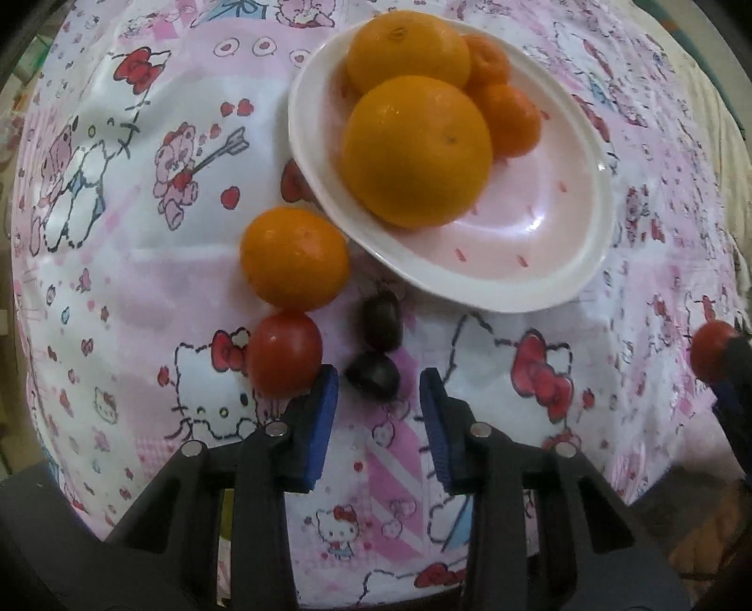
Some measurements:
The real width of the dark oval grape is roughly 24 millimeters.
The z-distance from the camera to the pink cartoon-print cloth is 98 millimeters.
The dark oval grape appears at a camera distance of 116 millimeters.
